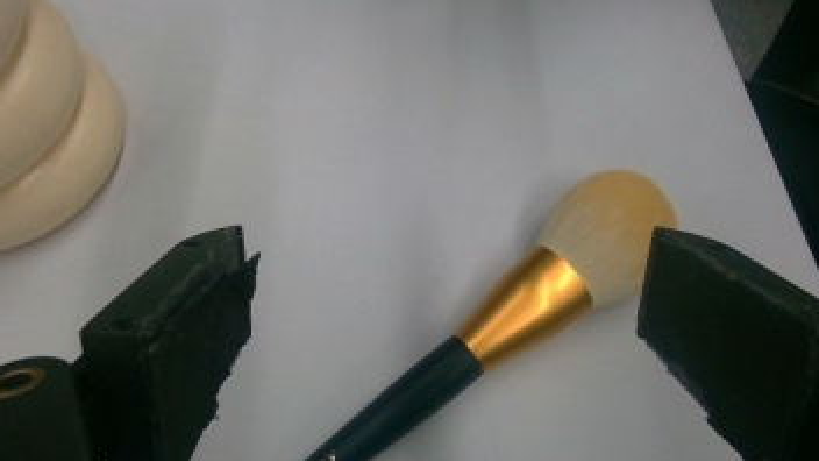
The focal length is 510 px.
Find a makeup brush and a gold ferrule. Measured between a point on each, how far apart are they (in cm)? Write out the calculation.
Makeup brush: pixel (580, 273), depth ≈ 17.6 cm
Gold ferrule: pixel (538, 296), depth ≈ 17.6 cm
Difference in the image plane ≈ 1.7 cm
Depth difference = 17.6 - 17.6 = 0.0 cm
Distance = sqrt(difference in the image plane^2 + depth difference^2) = sqrt(1.7^2 + 0.0^2) = 1.7 cm
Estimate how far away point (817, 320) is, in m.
0.064
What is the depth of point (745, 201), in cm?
21.7
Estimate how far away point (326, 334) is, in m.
0.193
